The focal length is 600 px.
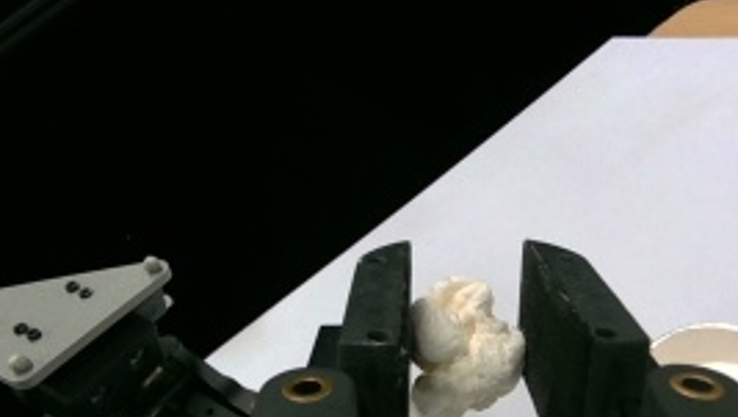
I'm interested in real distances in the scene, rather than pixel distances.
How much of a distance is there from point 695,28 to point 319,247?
0.897 meters

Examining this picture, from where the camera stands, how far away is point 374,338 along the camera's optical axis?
7.7 cm

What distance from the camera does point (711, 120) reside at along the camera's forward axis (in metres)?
0.392

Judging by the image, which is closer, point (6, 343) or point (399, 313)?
point (399, 313)

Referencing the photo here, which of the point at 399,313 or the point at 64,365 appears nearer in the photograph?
the point at 399,313

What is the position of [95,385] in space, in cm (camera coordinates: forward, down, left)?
(21.5, 6.3, 9.6)

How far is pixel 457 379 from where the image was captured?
0.273ft

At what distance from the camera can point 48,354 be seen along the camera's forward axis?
7.88 inches

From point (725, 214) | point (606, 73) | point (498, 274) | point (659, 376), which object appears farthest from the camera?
point (606, 73)

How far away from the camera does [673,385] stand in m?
0.066

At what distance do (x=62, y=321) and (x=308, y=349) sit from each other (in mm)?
277

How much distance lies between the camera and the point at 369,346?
2.92 inches

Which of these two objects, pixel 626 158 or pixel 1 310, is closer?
pixel 1 310

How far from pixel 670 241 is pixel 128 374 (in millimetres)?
279

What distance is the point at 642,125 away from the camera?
44.0cm

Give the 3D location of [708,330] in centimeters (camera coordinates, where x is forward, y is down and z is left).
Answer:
(23.9, 5.1, -14.4)

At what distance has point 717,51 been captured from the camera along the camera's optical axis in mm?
464

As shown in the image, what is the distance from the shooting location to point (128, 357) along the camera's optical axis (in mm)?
224

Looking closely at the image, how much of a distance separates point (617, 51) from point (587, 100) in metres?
0.090

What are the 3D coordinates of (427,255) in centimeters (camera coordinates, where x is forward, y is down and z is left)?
(47.8, 3.8, -4.7)

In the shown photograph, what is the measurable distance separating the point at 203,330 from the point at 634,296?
113.9 cm

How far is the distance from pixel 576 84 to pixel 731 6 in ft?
0.501

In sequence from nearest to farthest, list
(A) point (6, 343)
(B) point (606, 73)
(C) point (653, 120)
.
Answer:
(A) point (6, 343) → (C) point (653, 120) → (B) point (606, 73)
